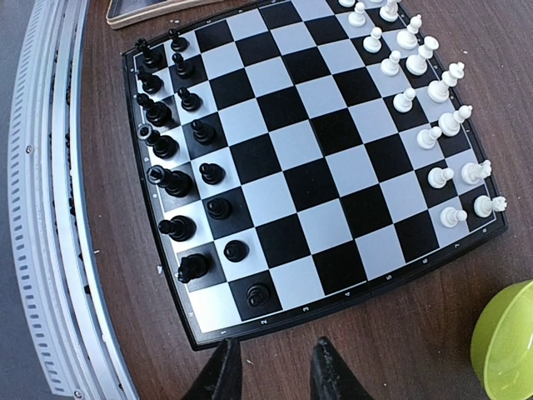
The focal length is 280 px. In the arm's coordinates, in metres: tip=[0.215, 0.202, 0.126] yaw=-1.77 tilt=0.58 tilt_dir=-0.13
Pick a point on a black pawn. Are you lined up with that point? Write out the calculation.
Black pawn: pixel (191, 102)
Going straight down, the gripper lands at: (281, 298)
Offset right in the picture ≈ -0.067 m
Offset up in the picture ≈ 0.148 m
Picture right, in the arm's axes = (cos(yaw), sin(yaw)) = (cos(-1.77), sin(-1.77)) = (-0.198, -0.980)
Picture up, in the arm's axes = (-sin(yaw), cos(yaw)) = (0.980, -0.198)
Move = offset right × picture right + offset up × picture up = -0.067 × (-0.198, -0.980) + 0.148 × (0.980, -0.198) = (0.158, 0.036) m
Target = tip + move = (0.215, 0.202) + (0.158, 0.036) = (0.373, 0.238) m
Distance to move = √(0.158² + 0.036²) = 0.162 m
Lined up (within 0.02 m)? 0.162 ≥ 0.02, so no
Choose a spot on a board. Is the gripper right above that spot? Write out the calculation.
Board: pixel (336, 204)
Going straight down, the gripper lands at: (281, 298)
Offset right in the picture ≈ 0.040 m
Offset up in the picture ≈ 0.065 m
Picture right, in the arm's axes = (cos(yaw), sin(yaw)) = (cos(-1.77), sin(-1.77)) = (-0.198, -0.980)
Picture up, in the arm's axes = (-sin(yaw), cos(yaw)) = (0.980, -0.198)
Move = offset right × picture right + offset up × picture up = 0.040 × (-0.198, -0.980) + 0.065 × (0.980, -0.198) = (0.056, -0.052) m
Target = tip + move = (0.215, 0.202) + (0.056, -0.052) = (0.271, 0.150) m
Distance to move = √(0.056² + (-0.052)²) = 0.076 m
Lined up (within 0.02 m)? 0.076 ≥ 0.02, so no
